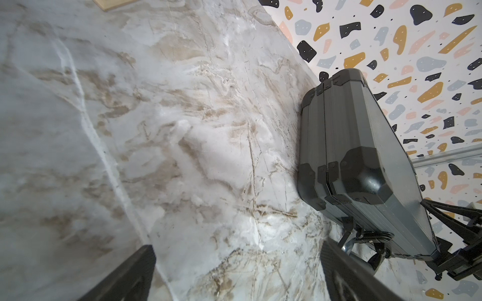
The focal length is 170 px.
[request] Tell me the gap between the fingertips and the black corner cap near x=364, y=180. Reply in plain English.
[reply] About 6.4 inches.
